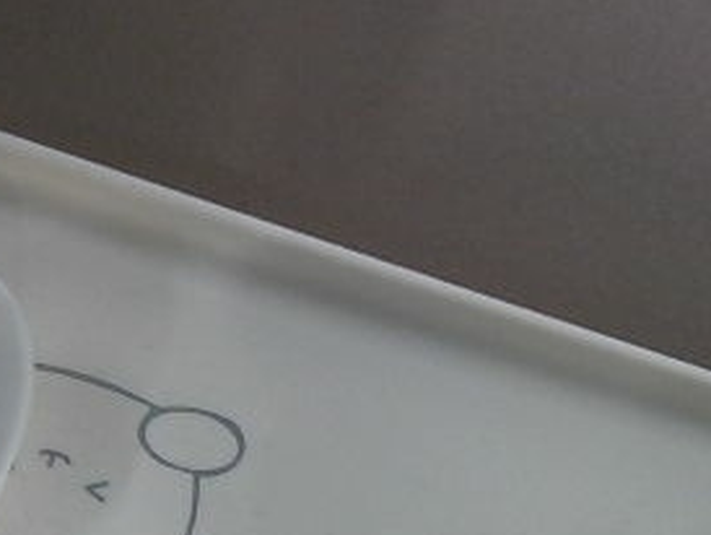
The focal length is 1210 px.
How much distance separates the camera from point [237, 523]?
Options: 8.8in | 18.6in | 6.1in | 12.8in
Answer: 8.8in
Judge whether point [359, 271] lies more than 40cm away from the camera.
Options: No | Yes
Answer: No
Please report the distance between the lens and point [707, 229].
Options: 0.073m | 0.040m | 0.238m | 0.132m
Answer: 0.238m
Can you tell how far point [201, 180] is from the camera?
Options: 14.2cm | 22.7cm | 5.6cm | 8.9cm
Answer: 22.7cm
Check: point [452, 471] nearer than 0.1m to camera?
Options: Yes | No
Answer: No
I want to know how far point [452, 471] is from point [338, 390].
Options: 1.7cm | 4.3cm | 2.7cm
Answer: 2.7cm
